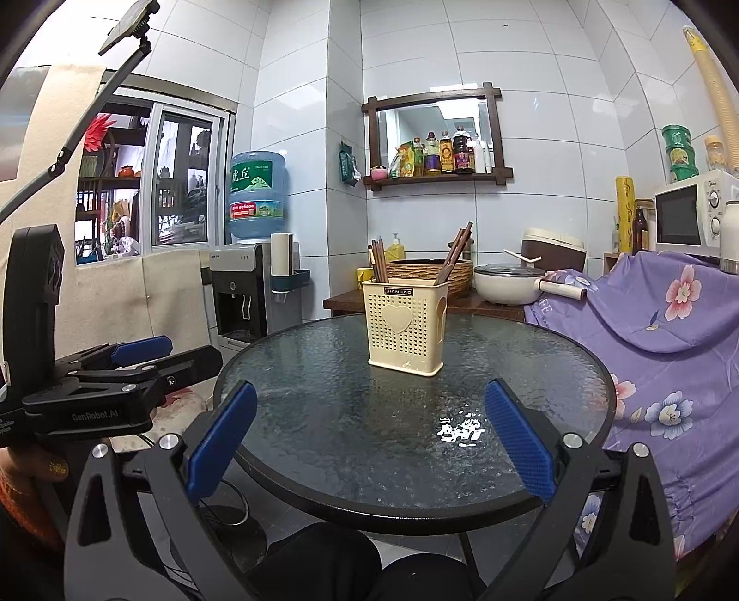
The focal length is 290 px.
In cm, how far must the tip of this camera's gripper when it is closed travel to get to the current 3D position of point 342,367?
40.7

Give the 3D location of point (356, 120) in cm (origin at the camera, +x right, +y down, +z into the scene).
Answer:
(-6.9, -98.0, 134.8)

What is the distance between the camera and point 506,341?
613 millimetres

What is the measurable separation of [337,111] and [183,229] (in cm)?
93.6

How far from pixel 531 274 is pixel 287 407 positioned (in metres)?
0.882

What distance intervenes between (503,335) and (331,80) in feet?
4.425

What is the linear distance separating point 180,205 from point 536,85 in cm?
189.7

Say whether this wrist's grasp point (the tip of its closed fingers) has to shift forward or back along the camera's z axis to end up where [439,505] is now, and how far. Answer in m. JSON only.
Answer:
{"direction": "forward", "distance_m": 0.071}

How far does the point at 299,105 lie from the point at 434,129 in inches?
28.10

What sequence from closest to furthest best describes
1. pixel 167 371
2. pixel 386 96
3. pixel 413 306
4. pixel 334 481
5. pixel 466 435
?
pixel 167 371
pixel 334 481
pixel 466 435
pixel 413 306
pixel 386 96

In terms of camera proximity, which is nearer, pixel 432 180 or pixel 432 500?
pixel 432 500

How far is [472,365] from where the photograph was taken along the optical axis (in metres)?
0.498

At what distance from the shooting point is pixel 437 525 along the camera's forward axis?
0.595 ft

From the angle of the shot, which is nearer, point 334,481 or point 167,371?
point 167,371

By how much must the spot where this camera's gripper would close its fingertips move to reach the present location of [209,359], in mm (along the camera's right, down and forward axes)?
(-93, -2, 13)

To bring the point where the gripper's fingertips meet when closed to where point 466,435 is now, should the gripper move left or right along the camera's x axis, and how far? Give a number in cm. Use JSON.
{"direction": "right", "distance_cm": 11.6}

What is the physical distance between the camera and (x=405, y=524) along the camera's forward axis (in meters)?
0.185

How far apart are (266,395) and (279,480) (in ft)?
0.638

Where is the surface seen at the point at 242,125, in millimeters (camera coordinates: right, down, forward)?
(-691, -937, 1226)

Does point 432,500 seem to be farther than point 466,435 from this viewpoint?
No

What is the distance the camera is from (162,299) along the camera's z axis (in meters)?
0.953

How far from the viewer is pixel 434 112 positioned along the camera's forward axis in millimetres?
1269

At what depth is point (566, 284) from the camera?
2.545 ft

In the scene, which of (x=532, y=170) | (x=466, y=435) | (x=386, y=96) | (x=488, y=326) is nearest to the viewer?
(x=466, y=435)

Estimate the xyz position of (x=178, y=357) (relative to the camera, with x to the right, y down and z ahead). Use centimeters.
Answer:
(-10.1, 3.1, 12.5)

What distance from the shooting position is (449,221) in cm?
136.3

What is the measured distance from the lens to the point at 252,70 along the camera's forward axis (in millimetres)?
1167
